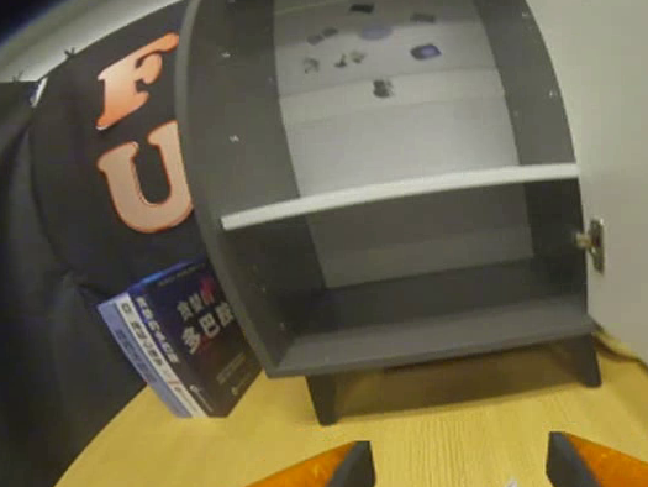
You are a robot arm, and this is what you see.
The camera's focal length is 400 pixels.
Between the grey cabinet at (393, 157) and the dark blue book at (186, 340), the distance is 49.5 cm.
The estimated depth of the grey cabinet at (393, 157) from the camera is 71.2 cm.
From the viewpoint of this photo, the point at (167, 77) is 89.0 cm away.
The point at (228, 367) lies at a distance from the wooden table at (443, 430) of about 40.9 cm.
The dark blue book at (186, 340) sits 61.2 cm from the camera.
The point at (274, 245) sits 61.3 cm from the camera.
